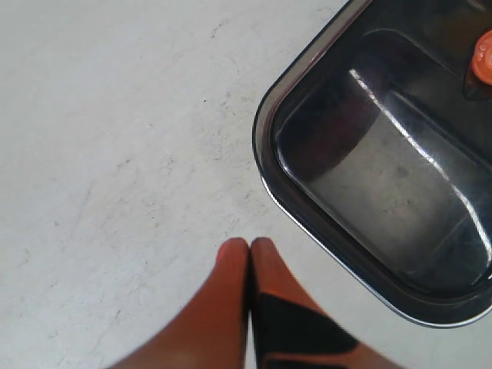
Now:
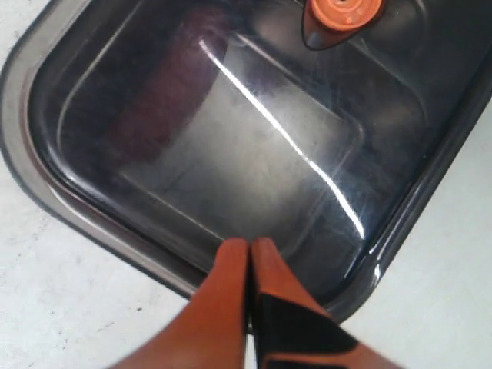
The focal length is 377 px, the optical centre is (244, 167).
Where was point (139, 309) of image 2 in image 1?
hidden
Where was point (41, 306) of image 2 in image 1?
hidden
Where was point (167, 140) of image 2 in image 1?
[329, 166]
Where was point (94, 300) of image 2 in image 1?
hidden
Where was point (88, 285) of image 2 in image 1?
hidden
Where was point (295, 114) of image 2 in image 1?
[436, 159]
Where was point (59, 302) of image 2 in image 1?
hidden
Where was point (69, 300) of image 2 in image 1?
hidden
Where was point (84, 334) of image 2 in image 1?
hidden
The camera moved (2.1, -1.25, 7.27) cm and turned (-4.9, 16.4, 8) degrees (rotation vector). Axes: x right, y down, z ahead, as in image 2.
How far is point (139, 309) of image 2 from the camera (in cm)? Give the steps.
Same point in image 1: hidden, so can't triangulate
Estimated depth ≈ 19.9 cm
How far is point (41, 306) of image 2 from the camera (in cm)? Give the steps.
Same point in image 1: hidden, so can't triangulate
Estimated depth ≈ 19.0 cm
